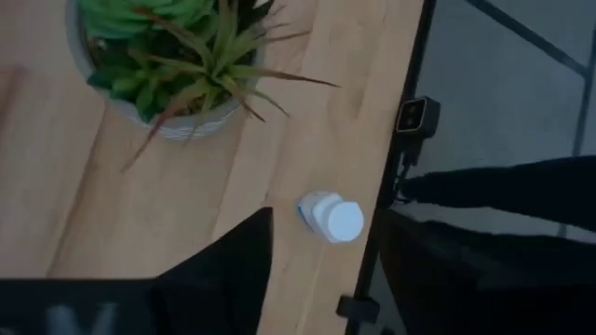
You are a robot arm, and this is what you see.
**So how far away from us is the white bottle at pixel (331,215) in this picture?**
302 mm

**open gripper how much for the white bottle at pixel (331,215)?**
46 mm

